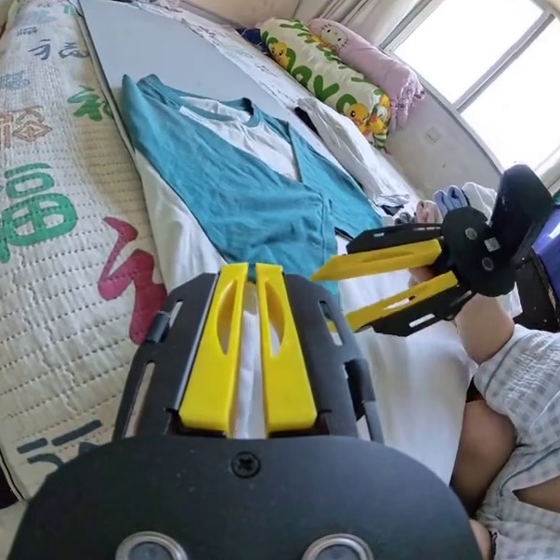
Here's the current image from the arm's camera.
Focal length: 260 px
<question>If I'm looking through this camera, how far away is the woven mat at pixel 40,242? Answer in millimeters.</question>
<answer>Approximately 119mm</answer>
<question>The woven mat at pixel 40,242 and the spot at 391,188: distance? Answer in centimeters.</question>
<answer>Approximately 74.7cm</answer>
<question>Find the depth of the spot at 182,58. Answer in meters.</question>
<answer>Approximately 0.392m</answer>
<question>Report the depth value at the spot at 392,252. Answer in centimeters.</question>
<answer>Approximately 17.1cm</answer>
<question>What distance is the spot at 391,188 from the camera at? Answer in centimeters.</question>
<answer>Approximately 66.0cm</answer>
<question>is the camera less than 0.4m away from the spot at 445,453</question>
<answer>Yes</answer>
